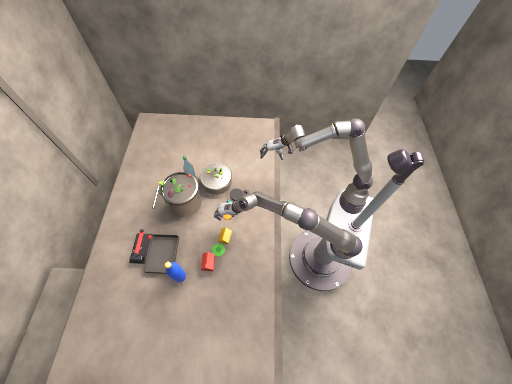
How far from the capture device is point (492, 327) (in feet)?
6.924

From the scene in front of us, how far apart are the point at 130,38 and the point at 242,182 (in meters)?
1.491

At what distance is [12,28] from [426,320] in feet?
11.279

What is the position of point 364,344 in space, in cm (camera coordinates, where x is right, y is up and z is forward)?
(83.2, -116.9, 202.7)

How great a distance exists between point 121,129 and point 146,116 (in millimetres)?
891

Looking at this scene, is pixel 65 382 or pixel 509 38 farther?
pixel 509 38

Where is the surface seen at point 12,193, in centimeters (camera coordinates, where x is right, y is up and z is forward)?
(-142.7, -0.9, 155.0)

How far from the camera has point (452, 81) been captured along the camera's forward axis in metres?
2.741

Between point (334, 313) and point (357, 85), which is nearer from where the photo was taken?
point (334, 313)

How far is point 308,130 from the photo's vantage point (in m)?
2.929

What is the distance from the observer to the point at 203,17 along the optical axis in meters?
1.938

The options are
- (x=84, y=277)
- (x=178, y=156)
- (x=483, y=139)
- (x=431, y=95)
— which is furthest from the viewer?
(x=431, y=95)

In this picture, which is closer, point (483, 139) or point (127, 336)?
point (127, 336)

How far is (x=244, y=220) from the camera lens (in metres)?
1.661

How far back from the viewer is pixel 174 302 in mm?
1417

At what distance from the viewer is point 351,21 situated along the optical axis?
6.322 ft

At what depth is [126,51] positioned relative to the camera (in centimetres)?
218.9

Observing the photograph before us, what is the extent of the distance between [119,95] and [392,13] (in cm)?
243.5

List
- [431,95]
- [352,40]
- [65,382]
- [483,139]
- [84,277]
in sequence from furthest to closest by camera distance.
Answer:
1. [431,95]
2. [483,139]
3. [352,40]
4. [84,277]
5. [65,382]

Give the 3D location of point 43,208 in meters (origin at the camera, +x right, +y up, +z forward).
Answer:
(-1.433, -0.111, 1.784)

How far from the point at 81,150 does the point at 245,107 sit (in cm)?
150.3

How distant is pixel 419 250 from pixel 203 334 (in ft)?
6.759

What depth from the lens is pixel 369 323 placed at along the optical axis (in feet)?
6.890
